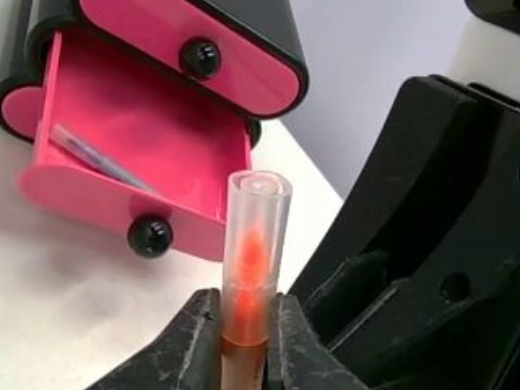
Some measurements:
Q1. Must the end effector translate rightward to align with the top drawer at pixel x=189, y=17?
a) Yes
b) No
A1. b

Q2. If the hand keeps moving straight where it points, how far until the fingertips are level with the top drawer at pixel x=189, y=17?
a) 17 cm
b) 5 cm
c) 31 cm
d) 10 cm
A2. c

